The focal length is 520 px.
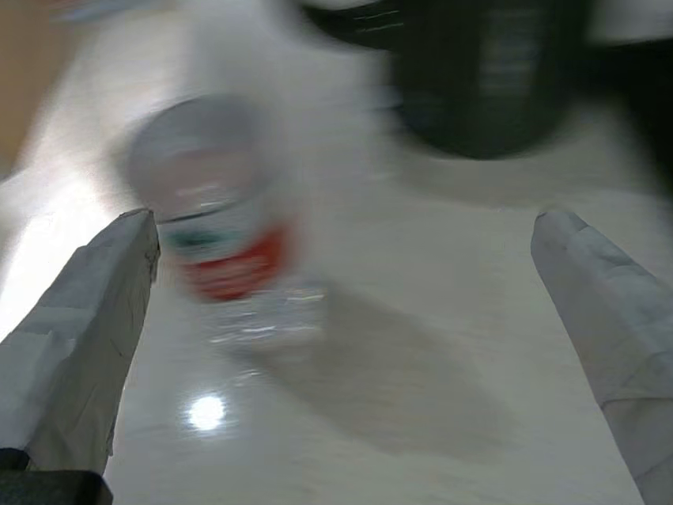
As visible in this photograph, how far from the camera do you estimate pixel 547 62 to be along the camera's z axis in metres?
0.28

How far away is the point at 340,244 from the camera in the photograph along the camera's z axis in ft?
1.02

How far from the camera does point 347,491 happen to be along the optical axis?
0.759ft

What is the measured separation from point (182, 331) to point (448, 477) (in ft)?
0.53

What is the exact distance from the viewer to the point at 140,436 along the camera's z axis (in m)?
0.26

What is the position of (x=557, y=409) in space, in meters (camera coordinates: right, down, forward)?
(0.100, 0.071, 0.240)

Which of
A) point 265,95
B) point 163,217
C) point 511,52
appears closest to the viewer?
point 163,217

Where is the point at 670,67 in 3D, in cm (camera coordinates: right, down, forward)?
(20.7, -11.5, 33.1)

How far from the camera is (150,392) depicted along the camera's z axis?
27.3 centimetres

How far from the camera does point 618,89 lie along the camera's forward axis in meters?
0.33

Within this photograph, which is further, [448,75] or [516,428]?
[448,75]

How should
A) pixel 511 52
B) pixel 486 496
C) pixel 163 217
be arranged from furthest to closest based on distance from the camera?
pixel 511 52, pixel 486 496, pixel 163 217

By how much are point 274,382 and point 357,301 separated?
0.208ft

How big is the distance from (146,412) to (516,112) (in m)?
0.27

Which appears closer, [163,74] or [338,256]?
[338,256]

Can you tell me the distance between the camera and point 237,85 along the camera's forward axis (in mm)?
418

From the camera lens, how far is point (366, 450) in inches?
9.47

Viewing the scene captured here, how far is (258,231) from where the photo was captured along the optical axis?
0.20 metres

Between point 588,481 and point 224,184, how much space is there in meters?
0.19

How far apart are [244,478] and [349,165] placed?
20.5cm

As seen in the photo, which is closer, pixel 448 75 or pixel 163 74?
pixel 448 75

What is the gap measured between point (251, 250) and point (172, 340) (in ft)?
0.38

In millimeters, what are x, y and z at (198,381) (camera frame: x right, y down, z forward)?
(-75, 70, 273)
